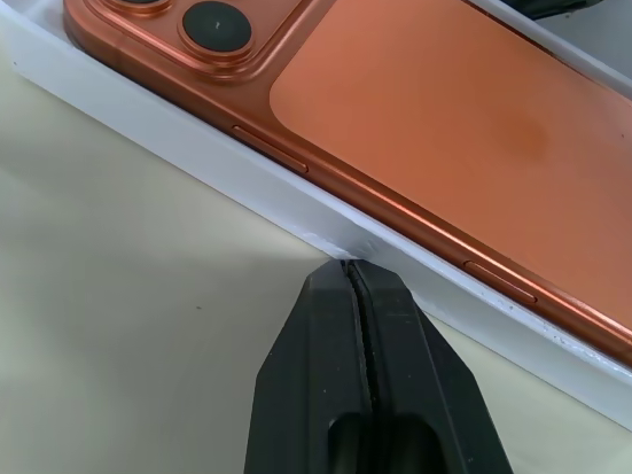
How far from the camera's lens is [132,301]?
9.0cm

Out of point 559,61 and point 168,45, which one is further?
point 559,61

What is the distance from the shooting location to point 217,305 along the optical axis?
95mm

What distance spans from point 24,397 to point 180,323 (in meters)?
0.030

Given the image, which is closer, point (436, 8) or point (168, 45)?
point (168, 45)

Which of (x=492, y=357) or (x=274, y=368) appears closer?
(x=274, y=368)

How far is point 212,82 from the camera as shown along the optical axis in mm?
83

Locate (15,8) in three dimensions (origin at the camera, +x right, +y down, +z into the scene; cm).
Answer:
(-5.9, -4.5, 8.6)

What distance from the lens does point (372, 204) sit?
0.277 ft

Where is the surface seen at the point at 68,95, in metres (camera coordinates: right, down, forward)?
(-0.052, -0.030, 0.092)

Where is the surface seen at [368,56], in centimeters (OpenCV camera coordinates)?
(1.1, -3.8, 9.6)

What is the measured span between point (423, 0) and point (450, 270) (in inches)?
2.70

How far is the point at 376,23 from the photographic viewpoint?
0.101 metres

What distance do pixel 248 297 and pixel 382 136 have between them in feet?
0.143

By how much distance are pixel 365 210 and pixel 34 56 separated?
71mm

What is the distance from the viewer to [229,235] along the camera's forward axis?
0.099m

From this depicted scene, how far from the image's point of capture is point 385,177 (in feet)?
0.278

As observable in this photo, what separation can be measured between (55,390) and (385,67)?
91mm

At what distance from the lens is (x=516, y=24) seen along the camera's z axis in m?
0.118

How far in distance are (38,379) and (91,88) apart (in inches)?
2.21

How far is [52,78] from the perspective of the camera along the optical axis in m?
0.089
